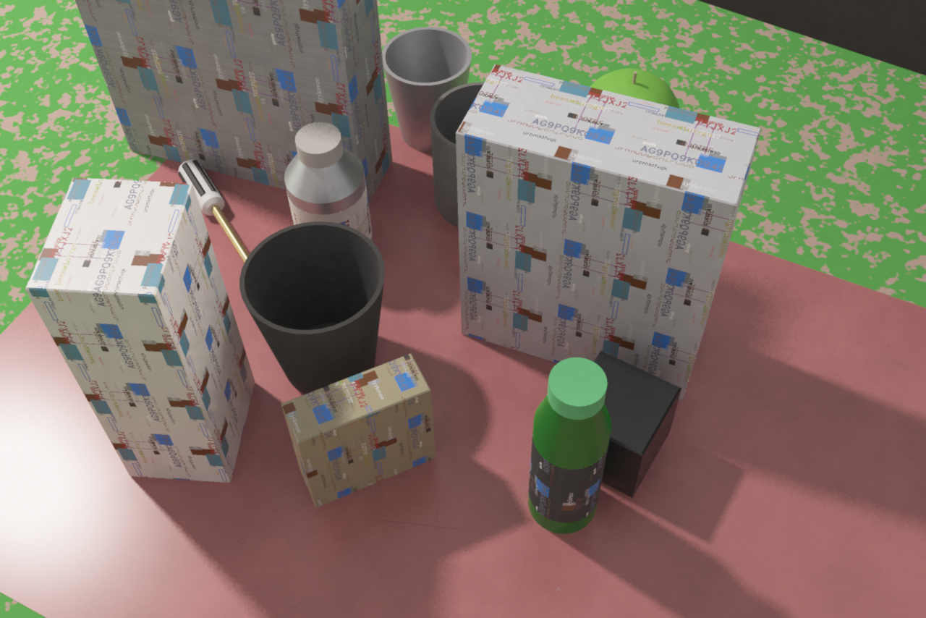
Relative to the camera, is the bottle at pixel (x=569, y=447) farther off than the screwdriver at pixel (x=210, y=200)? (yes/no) no
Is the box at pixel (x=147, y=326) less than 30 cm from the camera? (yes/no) no
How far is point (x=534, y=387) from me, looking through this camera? 69.2 cm
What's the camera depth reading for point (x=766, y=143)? 83.0 cm
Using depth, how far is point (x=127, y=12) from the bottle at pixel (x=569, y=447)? 43.0 cm
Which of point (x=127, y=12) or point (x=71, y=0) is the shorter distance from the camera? point (x=127, y=12)
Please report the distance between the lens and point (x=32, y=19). 94.2 cm
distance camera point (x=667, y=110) 57.9 cm
